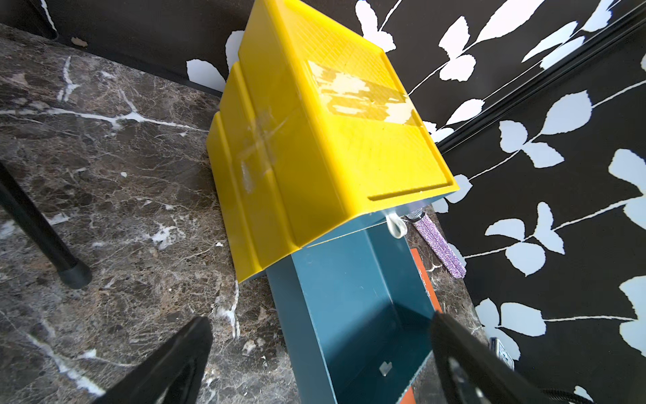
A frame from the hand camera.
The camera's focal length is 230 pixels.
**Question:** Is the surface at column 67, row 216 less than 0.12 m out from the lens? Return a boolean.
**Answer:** False

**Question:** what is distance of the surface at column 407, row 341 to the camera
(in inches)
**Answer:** 11.2 in

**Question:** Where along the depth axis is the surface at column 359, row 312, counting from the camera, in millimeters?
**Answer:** 294 mm

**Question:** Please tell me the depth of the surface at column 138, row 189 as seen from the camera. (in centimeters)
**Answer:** 27.4 cm

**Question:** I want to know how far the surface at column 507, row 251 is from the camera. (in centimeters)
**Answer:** 62.0 cm

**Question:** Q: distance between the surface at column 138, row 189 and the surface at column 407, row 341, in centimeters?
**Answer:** 37.6 cm

